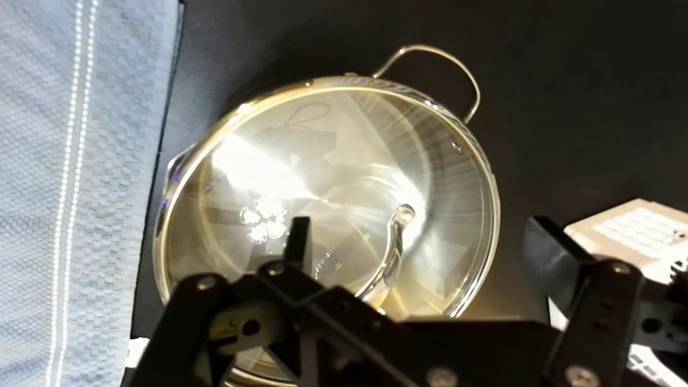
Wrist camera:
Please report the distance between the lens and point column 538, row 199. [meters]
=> About 0.450 m from the camera.
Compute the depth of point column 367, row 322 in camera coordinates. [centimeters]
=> 8.7 cm, roughly.
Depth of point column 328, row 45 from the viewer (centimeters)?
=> That's 33.8 cm.
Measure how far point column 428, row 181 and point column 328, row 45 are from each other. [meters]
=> Just about 0.162 m.
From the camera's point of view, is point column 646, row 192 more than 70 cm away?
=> no
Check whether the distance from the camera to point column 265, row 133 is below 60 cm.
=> yes
